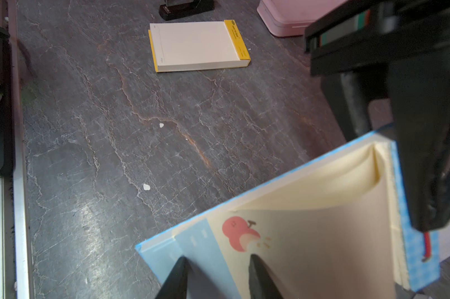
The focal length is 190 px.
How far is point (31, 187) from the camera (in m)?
0.196
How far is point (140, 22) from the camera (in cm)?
32.0
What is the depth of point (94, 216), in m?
0.194
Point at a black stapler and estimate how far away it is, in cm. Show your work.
Location: (173, 15)
Opposite edges: (158, 9), (212, 9)
Apparent size = 212 - 158 = 54 px
True size ≈ 10.1 cm
Depth = focal length × true size / apparent size = 190 × 10.1 / 54 = 35.5 cm
